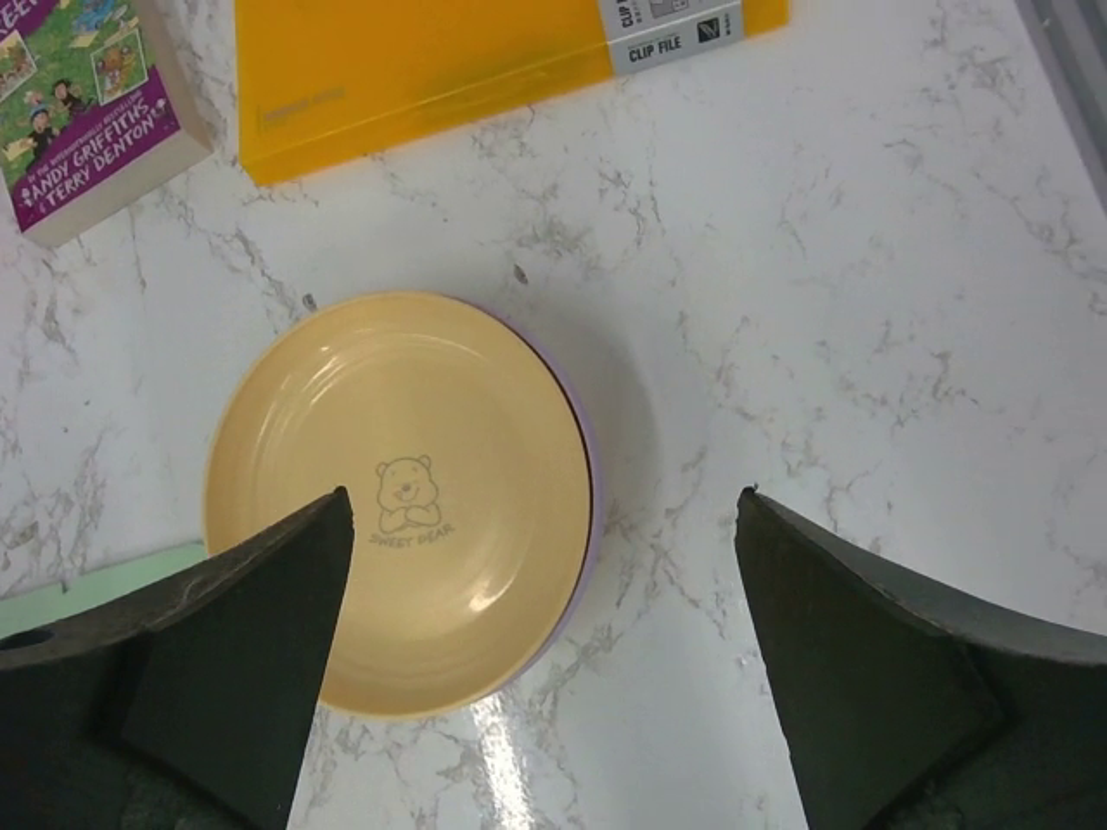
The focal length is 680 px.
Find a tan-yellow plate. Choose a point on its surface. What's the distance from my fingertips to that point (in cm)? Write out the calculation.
Where the fingertips would meet: at (541, 511), depth ≈ 14.9 cm
Tan-yellow plate: at (405, 398), depth ≈ 35.6 cm
Forward = object depth - fingertip depth = 35.6 - 14.9 = 20.7 cm
Right of the fingertips ≈ -7.4 cm
Down from the fingertips ≈ -3.0 cm
Total distance = √(forward² + right² + down²) = √(20.7² + (-7.4)² + (-3.0)²) = 22.2 cm
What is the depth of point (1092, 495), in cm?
30.2
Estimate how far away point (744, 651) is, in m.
0.33
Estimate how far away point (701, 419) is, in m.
0.34
